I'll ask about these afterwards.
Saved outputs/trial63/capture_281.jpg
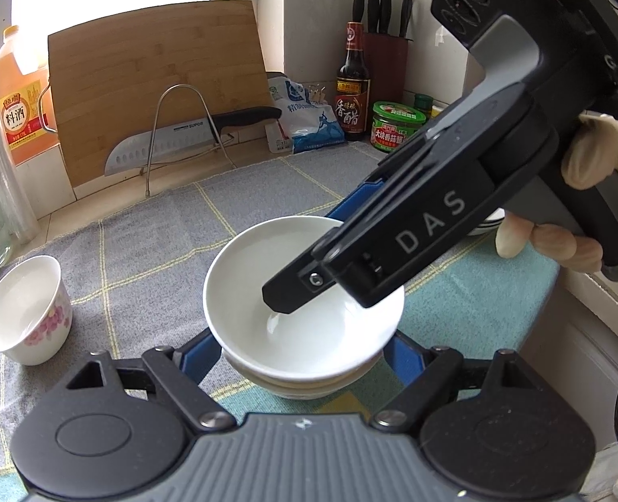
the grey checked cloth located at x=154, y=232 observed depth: 31.9 cm.
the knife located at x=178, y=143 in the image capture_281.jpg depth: 39.4 cm.
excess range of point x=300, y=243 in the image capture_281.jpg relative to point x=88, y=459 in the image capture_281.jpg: 15.8 cm.
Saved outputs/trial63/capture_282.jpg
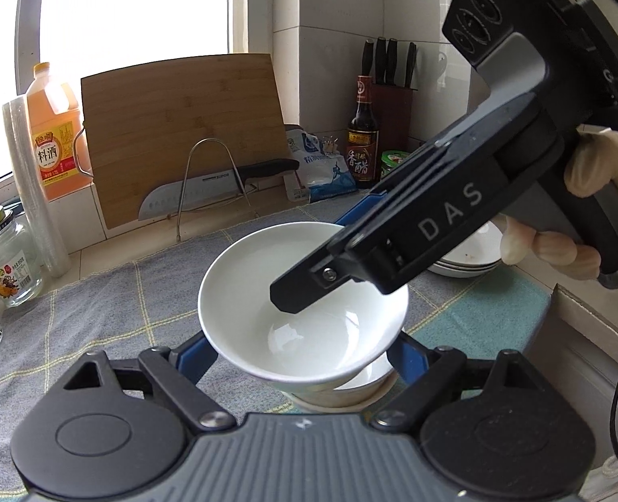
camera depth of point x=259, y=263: 18.4 cm.
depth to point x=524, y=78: 8.3 cm.
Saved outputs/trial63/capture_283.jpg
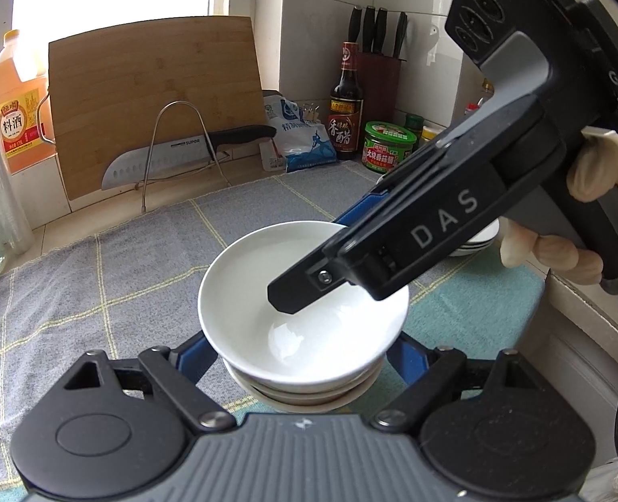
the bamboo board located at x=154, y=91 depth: 35.5 cm.
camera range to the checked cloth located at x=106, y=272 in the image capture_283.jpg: 28.8 cm.
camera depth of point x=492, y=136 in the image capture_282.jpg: 6.2 cm.
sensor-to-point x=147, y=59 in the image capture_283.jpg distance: 33.0 cm.
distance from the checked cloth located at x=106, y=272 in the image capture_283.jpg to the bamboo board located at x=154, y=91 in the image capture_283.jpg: 27.0 cm.
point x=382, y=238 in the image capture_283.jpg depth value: 7.7 cm.
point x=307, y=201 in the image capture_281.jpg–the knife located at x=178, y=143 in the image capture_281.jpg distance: 21.3 cm.
